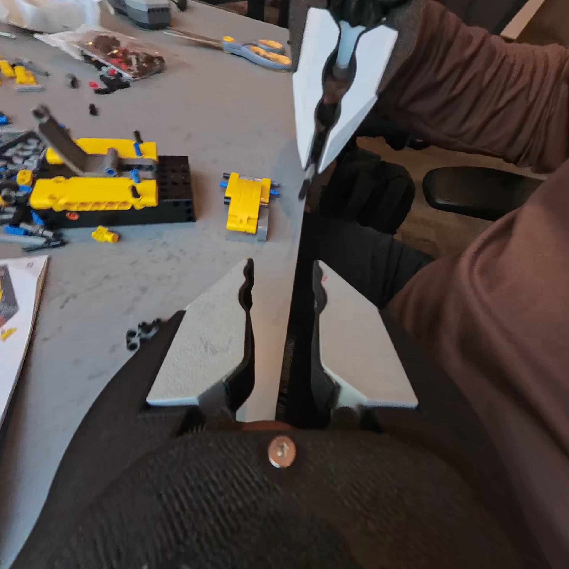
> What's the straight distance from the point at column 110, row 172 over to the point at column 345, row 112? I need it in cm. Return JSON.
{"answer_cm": 17.7}
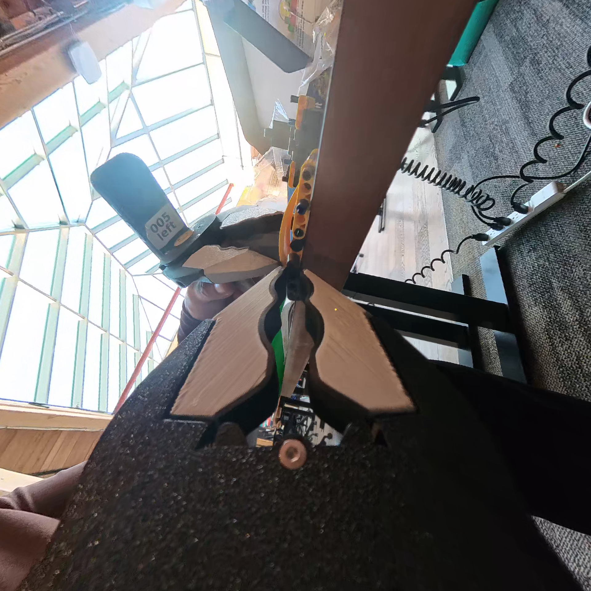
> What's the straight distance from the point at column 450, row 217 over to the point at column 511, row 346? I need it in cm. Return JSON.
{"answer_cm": 81.3}
